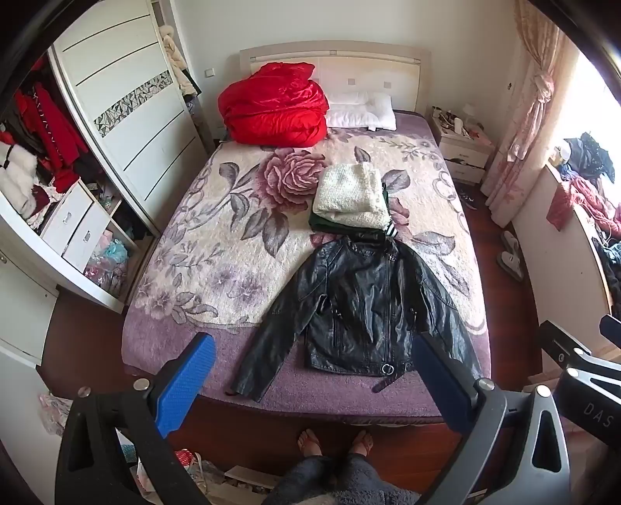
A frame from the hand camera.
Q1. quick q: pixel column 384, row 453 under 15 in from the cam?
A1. No

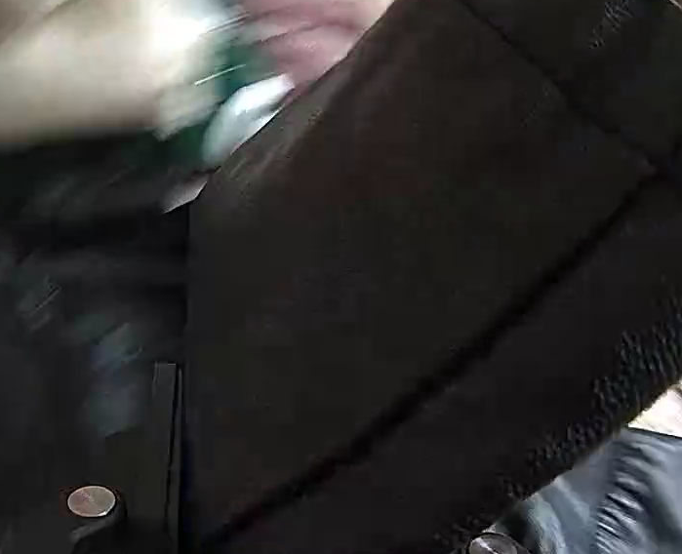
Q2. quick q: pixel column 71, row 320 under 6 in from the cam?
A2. No

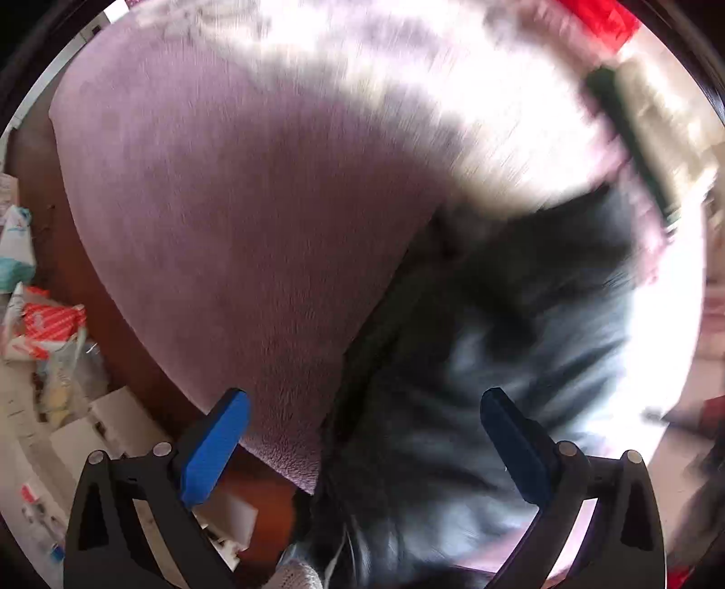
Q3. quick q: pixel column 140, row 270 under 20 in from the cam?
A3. Yes

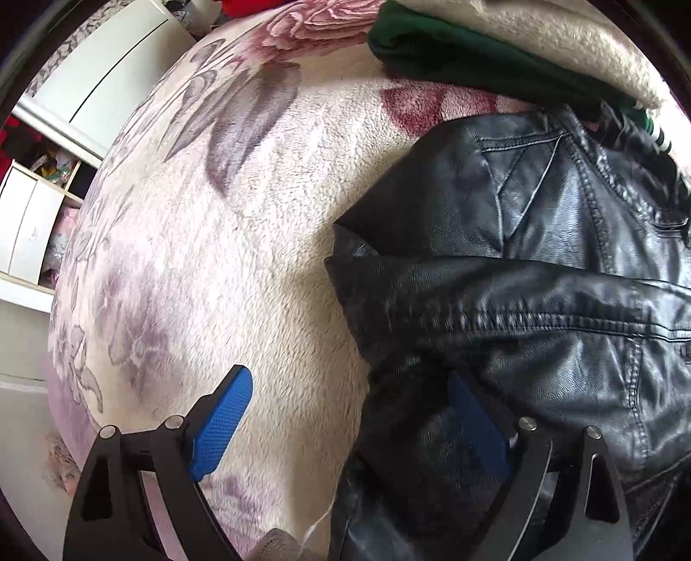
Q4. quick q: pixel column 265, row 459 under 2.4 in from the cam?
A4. No

